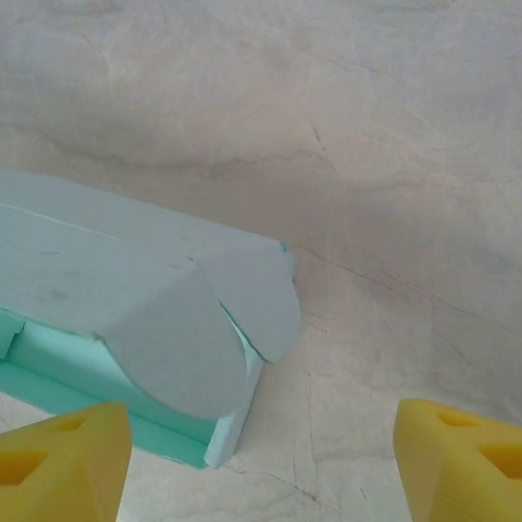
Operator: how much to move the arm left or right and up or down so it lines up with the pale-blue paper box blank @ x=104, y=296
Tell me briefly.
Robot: It needs 0.030 m to the left and 0.030 m up.
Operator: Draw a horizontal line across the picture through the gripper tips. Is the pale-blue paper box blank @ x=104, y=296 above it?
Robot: Yes.
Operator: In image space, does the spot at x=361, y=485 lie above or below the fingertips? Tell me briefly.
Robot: The spot at x=361, y=485 appears below the fingertips in the 2D image.
